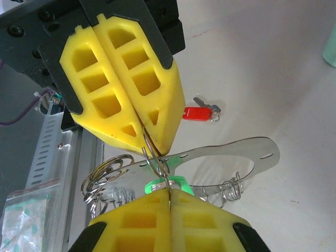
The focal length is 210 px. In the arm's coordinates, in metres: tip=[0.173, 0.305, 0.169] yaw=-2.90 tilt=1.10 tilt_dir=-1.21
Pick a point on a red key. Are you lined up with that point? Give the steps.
Red key: pixel (197, 113)
Going straight down, the gripper lands at: (202, 240)
Gap right in the image: about 0.008 m (as if seen from straight overhead; perspective puts the point's pixel left of the landing spot)
Gap up in the image: about 0.167 m
Image right, in the arm's axes = (cos(yaw), sin(yaw)) = (cos(-2.90), sin(-2.90)) = (-0.971, -0.239)
Image up, in the arm's axes = (-sin(yaw), cos(yaw)) = (0.239, -0.971)
Move = gap right * image right + gap up * image up = 0.008 * (-0.971, -0.239) + 0.167 * (0.239, -0.971) = (0.032, -0.164) m
Target = tip + move = (0.173, 0.305) + (0.032, -0.164) = (0.205, 0.141) m
Length of the move = sqrt(0.032^2 + (-0.164)^2) = 0.167 m
Lined up (within 0.02 m)? 0.167 >= 0.02, so no
